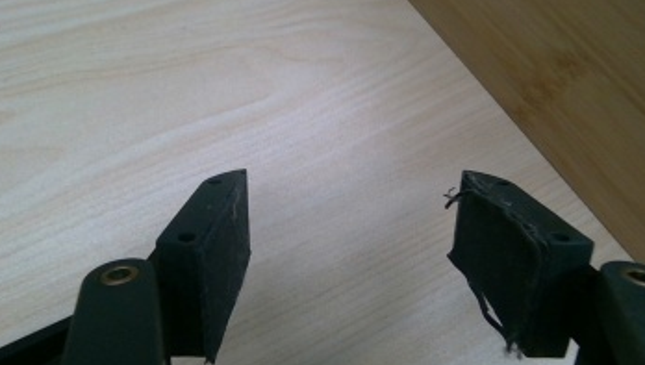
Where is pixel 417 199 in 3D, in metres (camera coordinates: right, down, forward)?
(0.031, 0.006, 0.133)

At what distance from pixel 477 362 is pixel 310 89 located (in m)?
0.10

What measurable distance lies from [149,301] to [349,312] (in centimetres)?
6.7

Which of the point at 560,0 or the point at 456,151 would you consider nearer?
the point at 560,0

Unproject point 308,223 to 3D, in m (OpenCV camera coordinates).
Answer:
(-0.004, 0.013, 0.126)

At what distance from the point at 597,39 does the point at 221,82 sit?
0.12m

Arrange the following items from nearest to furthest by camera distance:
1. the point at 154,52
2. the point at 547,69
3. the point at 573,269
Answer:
the point at 573,269 → the point at 547,69 → the point at 154,52

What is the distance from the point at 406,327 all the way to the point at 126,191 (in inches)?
3.70

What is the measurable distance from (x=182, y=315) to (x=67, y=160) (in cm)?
8.6

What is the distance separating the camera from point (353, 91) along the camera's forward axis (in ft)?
0.49

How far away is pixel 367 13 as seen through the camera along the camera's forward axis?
0.560ft

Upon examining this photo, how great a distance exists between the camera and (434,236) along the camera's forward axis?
12.7cm

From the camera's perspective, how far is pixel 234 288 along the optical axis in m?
0.09

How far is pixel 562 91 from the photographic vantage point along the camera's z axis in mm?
128

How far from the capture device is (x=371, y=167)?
0.448 feet

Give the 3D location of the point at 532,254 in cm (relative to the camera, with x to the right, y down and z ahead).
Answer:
(3.7, 1.3, 7.1)

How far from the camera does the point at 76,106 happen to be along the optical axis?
137mm

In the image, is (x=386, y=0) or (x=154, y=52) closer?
(x=154, y=52)

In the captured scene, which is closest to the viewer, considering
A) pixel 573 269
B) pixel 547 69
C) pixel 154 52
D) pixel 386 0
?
pixel 573 269

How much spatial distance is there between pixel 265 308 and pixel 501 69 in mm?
116

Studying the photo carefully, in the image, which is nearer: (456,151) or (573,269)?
(573,269)

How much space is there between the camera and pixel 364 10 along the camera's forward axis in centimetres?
17.2

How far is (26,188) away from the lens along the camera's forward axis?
0.403 feet
